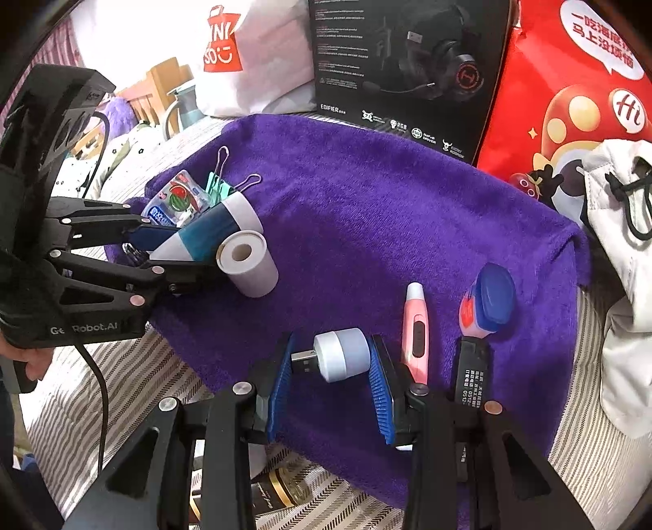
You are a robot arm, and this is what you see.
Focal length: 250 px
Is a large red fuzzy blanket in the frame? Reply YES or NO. NO
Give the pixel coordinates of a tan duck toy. This photo doesn't show any tan duck toy.
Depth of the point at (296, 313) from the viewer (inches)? around 5.6 in
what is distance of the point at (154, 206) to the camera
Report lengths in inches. around 6.0 in
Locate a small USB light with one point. (338, 354)
